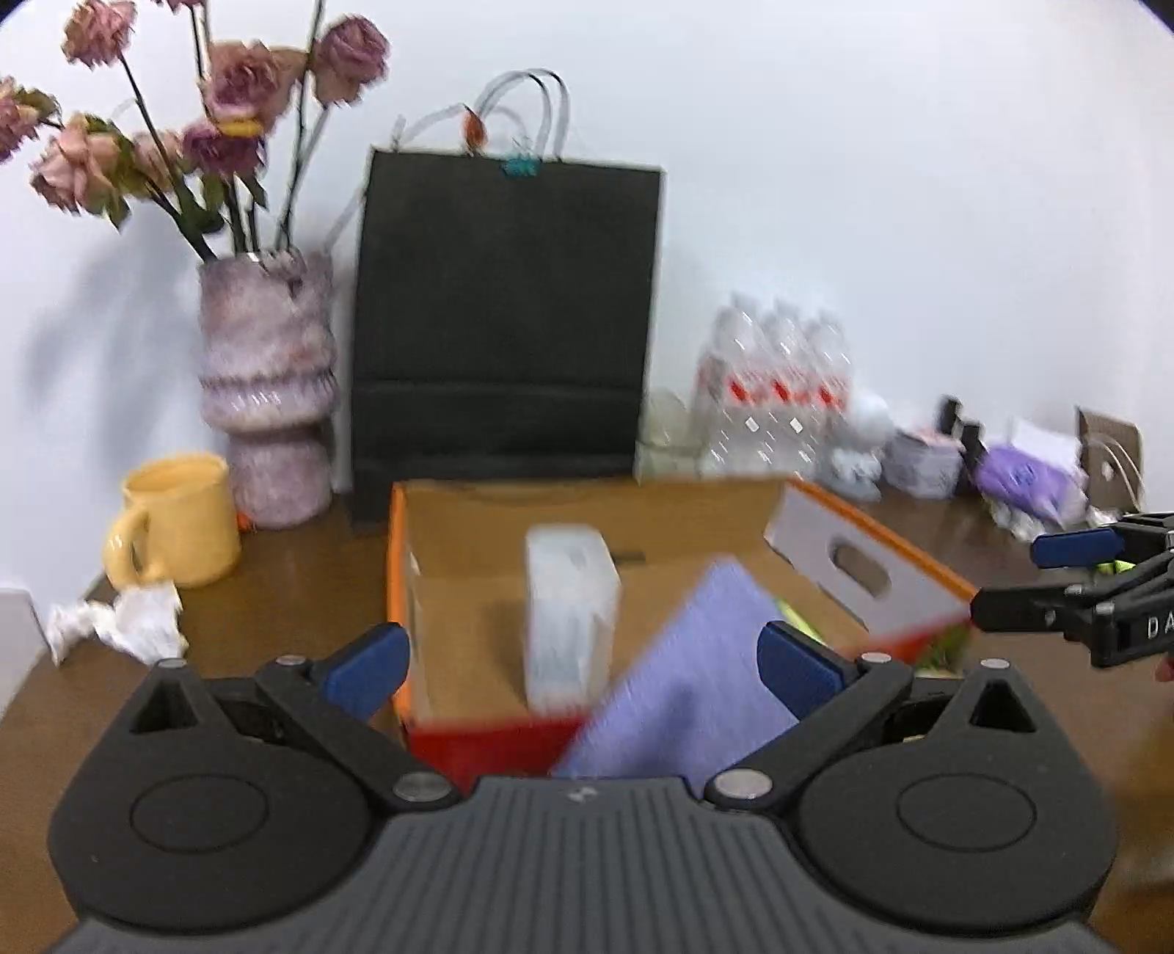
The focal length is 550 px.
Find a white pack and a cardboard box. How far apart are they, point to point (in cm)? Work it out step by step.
White pack: at (573, 610), depth ≈ 25.6 cm
Cardboard box: at (874, 566), depth ≈ 37.3 cm
Gap in the image plane ≈ 22.4 cm
Depth gap = 37.3 − 25.6 = 11.7 cm
Straight-line distance = √(gap in the image plane² + depth gap²) = √(22.4² + 11.7²) = 25.3 cm
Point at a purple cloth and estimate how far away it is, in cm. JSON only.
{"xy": [690, 683], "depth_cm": 19.3}
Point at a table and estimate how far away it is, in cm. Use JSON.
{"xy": [294, 588], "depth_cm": 36.5}
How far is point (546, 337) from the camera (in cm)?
45.3
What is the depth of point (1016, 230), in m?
0.67
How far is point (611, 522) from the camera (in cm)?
43.5
